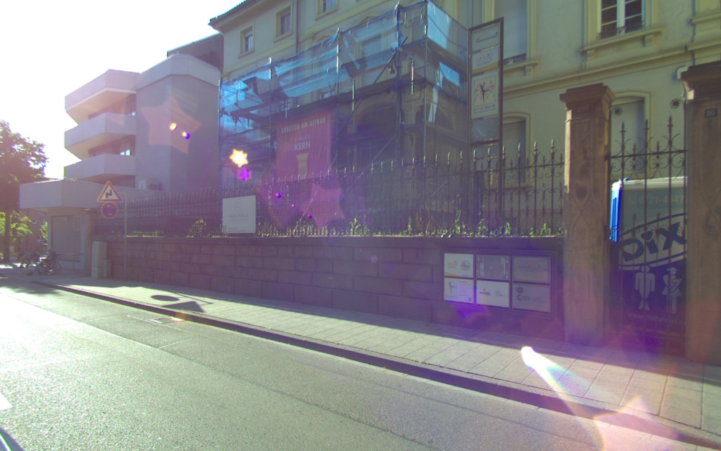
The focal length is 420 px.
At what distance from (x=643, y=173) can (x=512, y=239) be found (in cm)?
191

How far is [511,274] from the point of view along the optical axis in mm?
6528

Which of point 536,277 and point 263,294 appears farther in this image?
point 263,294

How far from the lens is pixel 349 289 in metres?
8.61

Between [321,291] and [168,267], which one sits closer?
[321,291]

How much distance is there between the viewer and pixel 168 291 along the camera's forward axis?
11407 mm

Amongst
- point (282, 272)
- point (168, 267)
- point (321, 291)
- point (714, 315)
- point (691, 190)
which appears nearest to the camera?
point (714, 315)

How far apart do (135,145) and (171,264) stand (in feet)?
78.4

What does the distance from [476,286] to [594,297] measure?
167 centimetres

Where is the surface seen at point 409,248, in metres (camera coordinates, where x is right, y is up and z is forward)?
(0.89, -0.40, 7.75)

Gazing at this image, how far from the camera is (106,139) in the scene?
99.8 ft

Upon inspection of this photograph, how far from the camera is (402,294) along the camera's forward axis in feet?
25.6

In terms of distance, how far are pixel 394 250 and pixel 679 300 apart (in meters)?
4.21

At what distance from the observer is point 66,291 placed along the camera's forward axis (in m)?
13.0

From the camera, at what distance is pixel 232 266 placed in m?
11.3

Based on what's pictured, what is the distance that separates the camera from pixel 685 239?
570 cm

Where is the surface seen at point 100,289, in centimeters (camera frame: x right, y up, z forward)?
(-783, -188, 1234)

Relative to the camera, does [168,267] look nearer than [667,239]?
No

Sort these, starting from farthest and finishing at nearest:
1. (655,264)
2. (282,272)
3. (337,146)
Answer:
1. (337,146)
2. (282,272)
3. (655,264)

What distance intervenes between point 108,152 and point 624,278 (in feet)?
115

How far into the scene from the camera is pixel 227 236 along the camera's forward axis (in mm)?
11323

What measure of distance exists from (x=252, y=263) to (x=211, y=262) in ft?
6.27

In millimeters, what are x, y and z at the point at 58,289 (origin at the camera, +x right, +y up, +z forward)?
(-10107, -2069, 13641)
